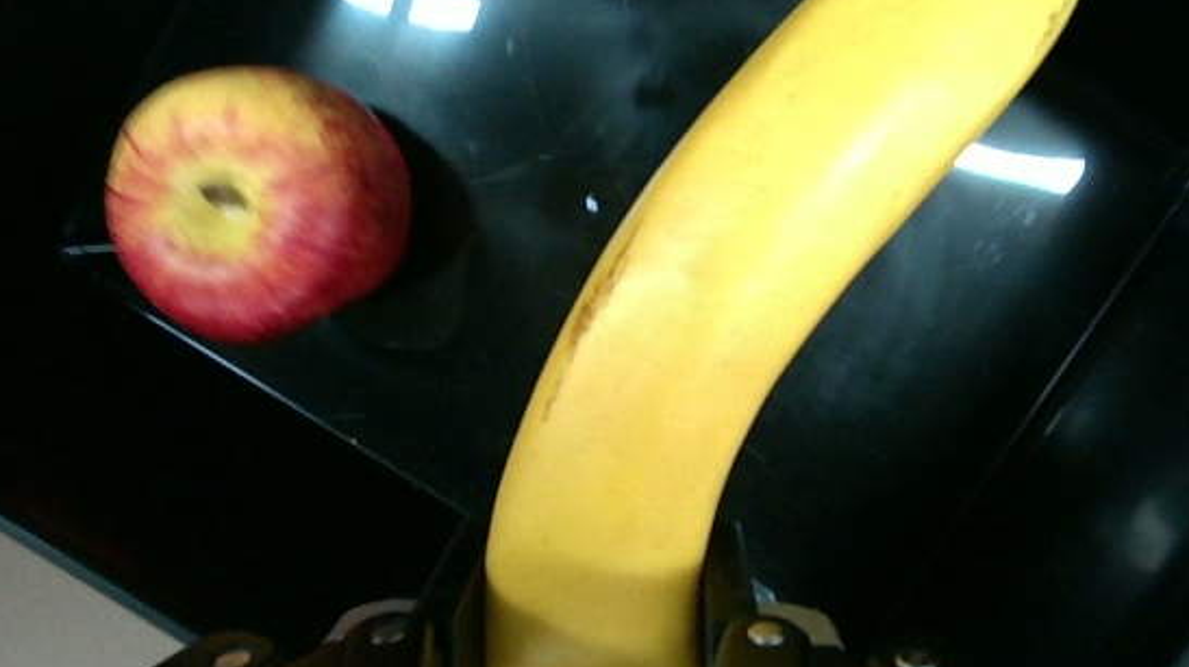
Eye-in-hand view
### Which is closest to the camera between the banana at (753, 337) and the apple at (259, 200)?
The banana

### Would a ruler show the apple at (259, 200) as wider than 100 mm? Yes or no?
No

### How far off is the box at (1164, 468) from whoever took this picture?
199 mm

